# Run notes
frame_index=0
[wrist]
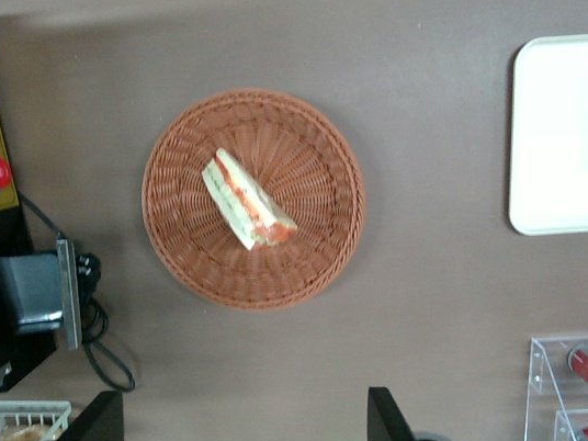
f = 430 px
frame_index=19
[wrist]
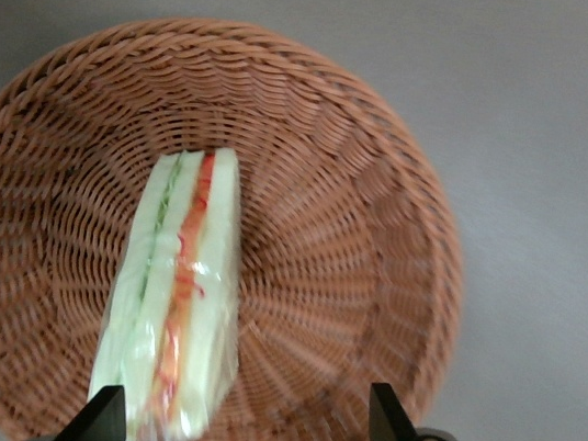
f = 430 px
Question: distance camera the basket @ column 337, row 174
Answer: 26 cm

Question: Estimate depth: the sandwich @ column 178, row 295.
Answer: 20 cm

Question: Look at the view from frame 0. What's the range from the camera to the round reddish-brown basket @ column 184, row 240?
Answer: 61 cm

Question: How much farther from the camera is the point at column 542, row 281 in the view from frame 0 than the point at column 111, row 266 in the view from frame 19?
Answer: 35 cm

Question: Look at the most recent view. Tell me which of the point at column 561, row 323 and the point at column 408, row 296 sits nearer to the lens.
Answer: the point at column 408, row 296

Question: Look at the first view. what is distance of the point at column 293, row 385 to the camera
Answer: 67 cm

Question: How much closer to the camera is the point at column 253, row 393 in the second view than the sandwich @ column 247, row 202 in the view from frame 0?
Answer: 23 cm

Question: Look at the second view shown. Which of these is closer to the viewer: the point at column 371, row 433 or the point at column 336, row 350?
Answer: the point at column 371, row 433

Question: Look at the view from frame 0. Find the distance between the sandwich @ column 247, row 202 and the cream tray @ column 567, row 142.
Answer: 45 cm

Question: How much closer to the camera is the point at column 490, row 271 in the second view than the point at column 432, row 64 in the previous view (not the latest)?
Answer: 29 cm

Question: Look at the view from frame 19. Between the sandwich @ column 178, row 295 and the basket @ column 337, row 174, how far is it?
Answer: 12 cm

